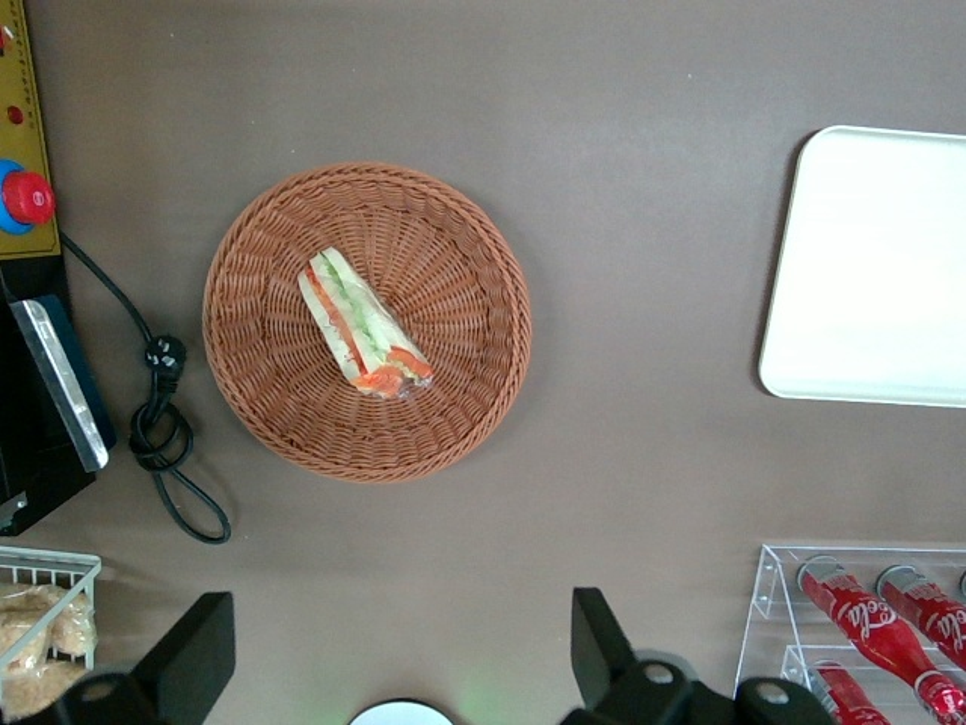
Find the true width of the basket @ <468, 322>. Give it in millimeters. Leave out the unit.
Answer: 290
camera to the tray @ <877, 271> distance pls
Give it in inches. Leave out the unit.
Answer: 23.0
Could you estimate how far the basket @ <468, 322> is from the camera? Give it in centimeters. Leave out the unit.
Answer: 56.7
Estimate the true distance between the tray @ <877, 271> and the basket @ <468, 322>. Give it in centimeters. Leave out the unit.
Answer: 41.3
